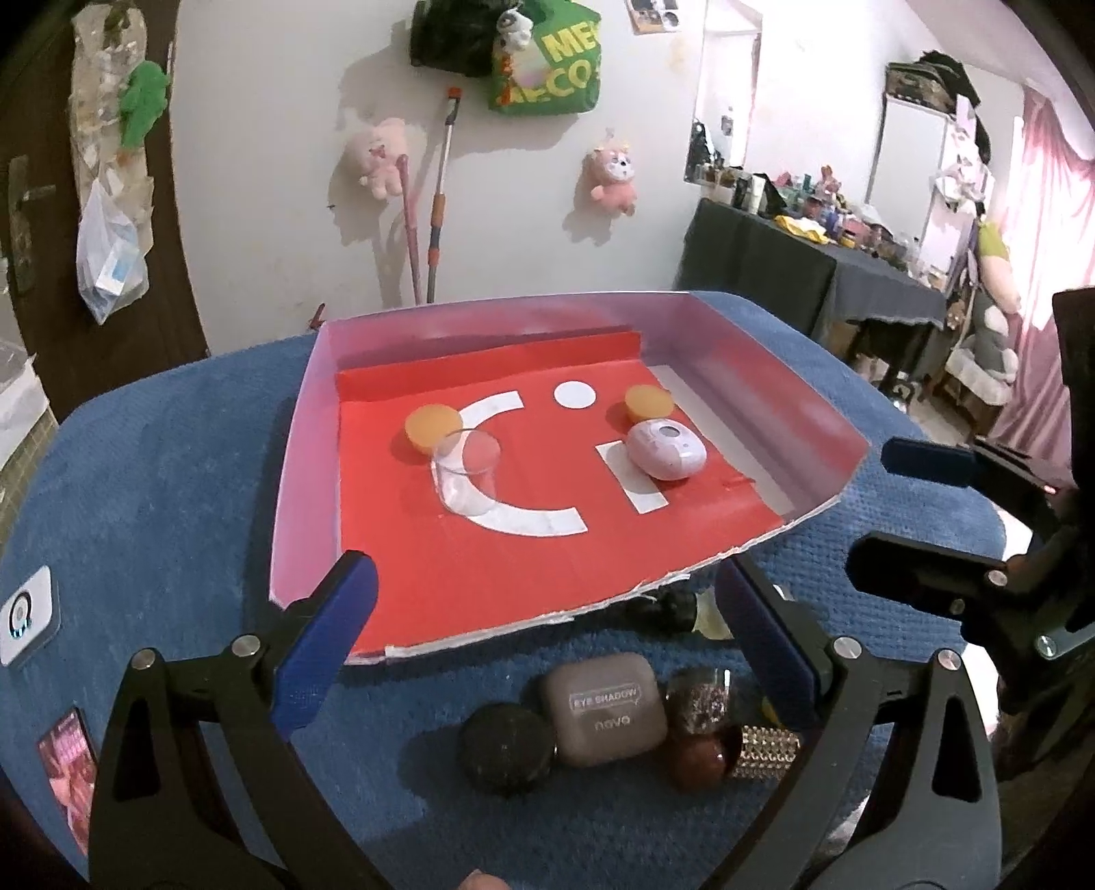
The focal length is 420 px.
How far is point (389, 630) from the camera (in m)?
0.174
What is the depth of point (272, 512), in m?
0.220
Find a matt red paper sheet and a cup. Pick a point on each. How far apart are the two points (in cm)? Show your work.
Matt red paper sheet: pixel (564, 545), depth ≈ 22.4 cm
Cup: pixel (465, 459), depth ≈ 23.5 cm
Offset in the image plane ≈ 7.2 cm
Depth offset = 23.5 − 22.4 = 1.1 cm
Distance = √(offset in the image plane² + depth offset²) = √(7.2² + 1.1²) = 7.3 cm
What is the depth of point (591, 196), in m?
1.181
